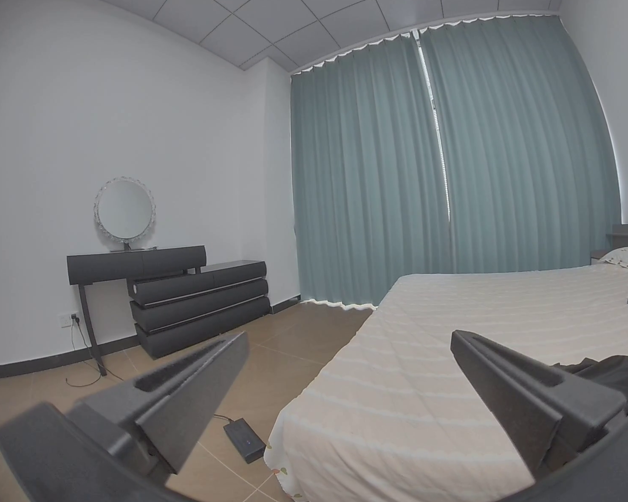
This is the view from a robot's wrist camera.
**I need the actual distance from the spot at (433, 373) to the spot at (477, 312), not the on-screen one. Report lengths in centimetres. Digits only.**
45.7

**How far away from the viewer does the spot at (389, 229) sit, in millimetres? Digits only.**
1968

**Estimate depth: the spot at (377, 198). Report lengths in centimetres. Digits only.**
199.5

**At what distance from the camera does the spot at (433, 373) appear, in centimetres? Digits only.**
46.0

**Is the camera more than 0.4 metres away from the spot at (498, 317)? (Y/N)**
Y

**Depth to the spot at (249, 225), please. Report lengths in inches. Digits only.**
91.4

